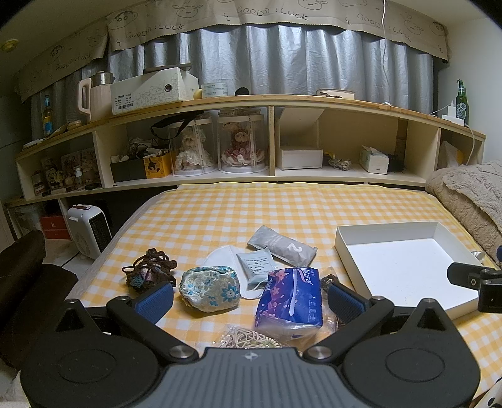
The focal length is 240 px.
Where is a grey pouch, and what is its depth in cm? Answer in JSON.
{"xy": [298, 254], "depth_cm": 46.2}
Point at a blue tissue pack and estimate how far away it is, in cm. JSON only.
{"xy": [290, 306], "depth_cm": 29.9}
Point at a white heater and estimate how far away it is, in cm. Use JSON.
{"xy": [88, 224], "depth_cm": 70.7}
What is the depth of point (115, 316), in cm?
7.8
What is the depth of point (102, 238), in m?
0.770
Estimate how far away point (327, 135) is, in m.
0.939
